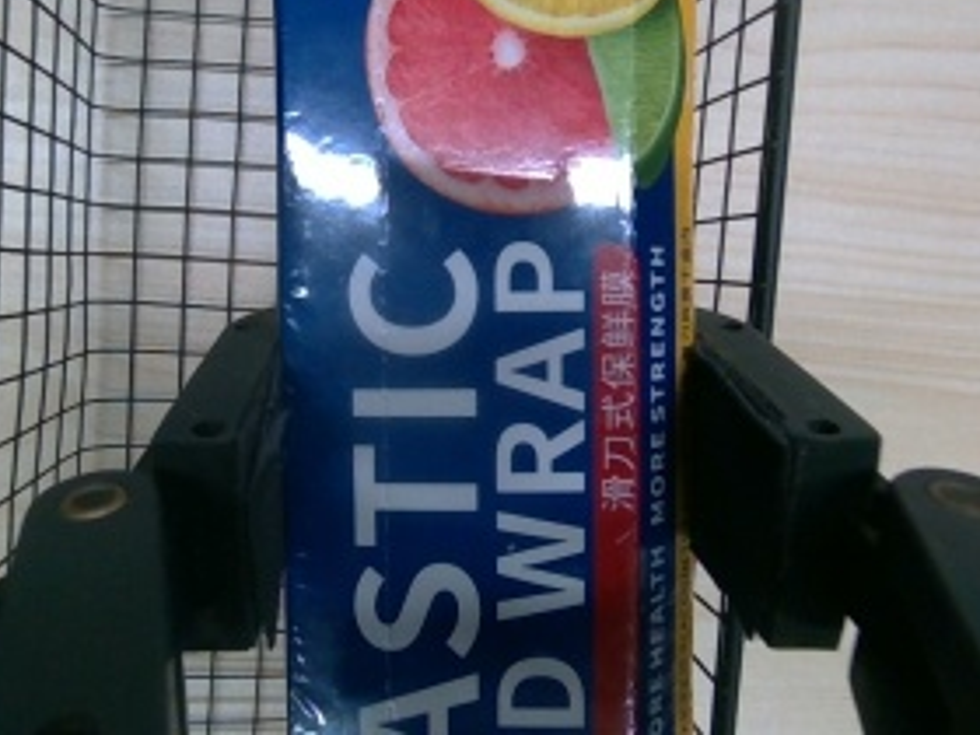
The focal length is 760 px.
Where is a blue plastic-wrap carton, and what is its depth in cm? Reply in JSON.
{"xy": [481, 330], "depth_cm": 7.2}
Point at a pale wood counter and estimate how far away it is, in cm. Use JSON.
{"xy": [967, 159], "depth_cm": 23.1}
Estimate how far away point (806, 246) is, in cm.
22.7
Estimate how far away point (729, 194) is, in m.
0.223
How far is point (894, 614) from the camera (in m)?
0.062
